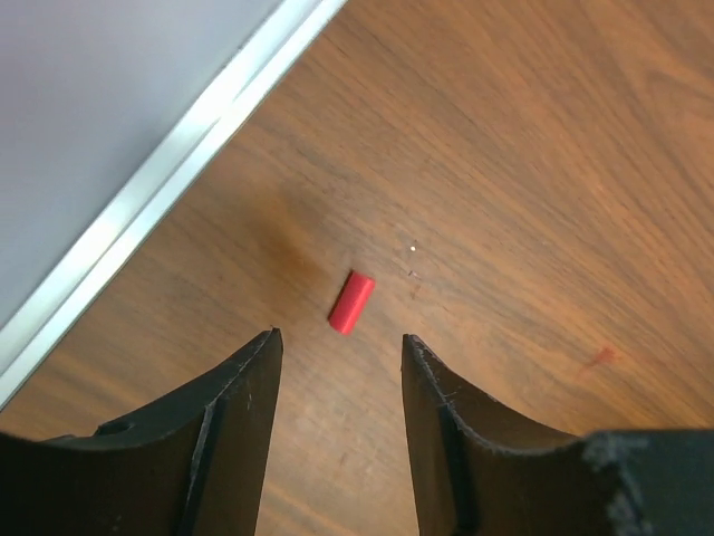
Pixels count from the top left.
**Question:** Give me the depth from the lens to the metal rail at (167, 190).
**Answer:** 19.8cm or so.

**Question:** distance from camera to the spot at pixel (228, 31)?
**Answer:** It's roughly 18.2cm from the lens.

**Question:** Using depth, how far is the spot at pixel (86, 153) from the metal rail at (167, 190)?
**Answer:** Approximately 3.5cm.

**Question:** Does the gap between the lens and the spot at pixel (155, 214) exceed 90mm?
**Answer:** Yes.

